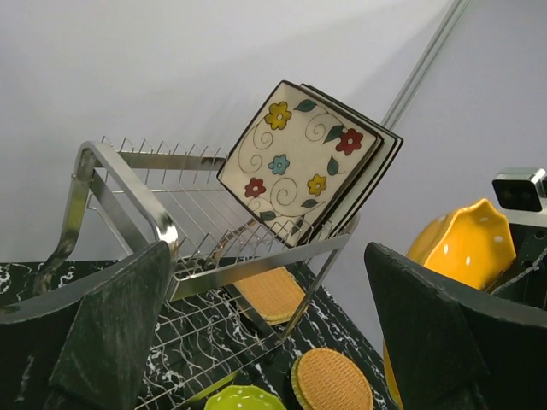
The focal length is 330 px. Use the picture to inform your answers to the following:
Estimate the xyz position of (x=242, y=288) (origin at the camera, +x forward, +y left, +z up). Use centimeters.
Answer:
(86.7, 8.4, -20.9)

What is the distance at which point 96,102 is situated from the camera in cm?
57.0

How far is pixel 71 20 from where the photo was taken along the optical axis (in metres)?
0.490

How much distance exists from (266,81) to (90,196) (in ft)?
1.491

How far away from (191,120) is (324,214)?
0.363m

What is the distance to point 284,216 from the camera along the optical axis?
53.0 cm

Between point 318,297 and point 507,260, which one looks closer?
point 507,260

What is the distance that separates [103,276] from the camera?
0.327 ft

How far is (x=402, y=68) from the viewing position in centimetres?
91.4

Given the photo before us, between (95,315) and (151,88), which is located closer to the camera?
(95,315)

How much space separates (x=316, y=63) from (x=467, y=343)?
78.3 centimetres

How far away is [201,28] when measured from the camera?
0.593m

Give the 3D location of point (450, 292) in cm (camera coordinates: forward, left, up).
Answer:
(8.9, -4.7, -2.3)

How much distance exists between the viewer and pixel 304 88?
548mm

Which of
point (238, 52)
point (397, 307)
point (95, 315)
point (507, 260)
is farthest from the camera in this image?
point (238, 52)

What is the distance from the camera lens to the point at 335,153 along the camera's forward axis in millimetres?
506

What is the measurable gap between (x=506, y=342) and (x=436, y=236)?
187 mm
